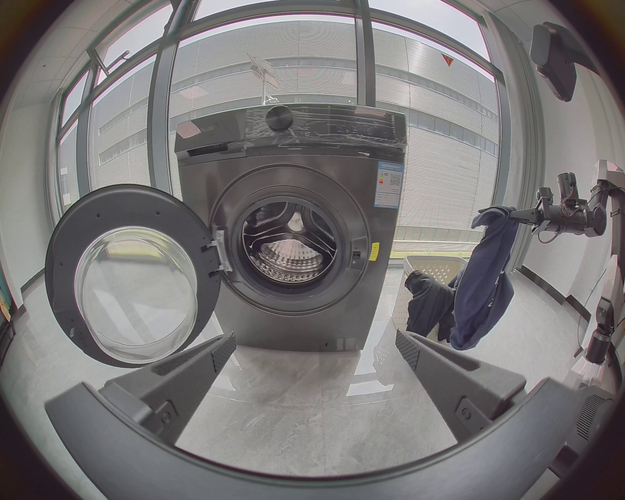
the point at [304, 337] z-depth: 0.59 meters.
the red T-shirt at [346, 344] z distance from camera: Not in frame.
